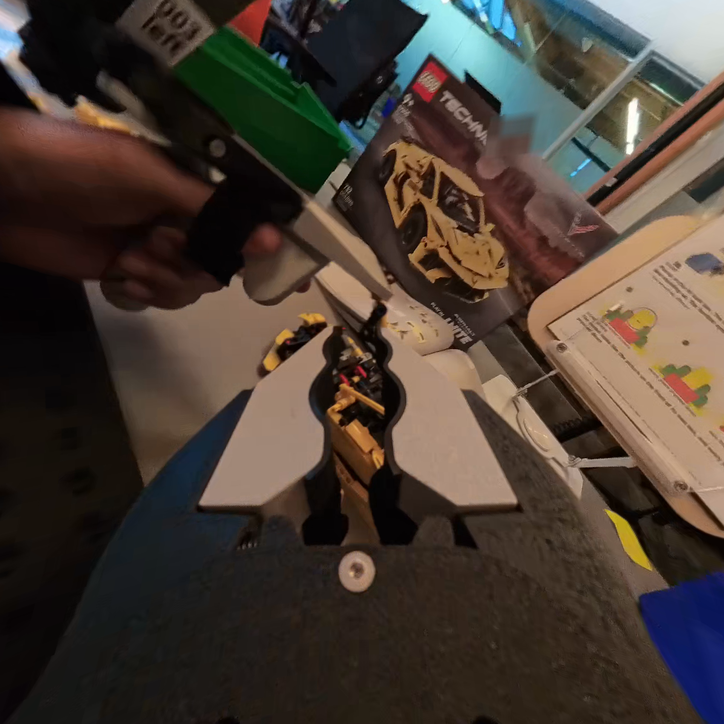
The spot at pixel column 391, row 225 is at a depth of 537 mm.
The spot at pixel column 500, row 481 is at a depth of 68 mm.
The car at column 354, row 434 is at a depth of 221 mm.
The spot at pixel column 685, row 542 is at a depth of 2347 mm.
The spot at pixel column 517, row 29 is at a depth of 3514 mm.
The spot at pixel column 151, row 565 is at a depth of 54 mm.
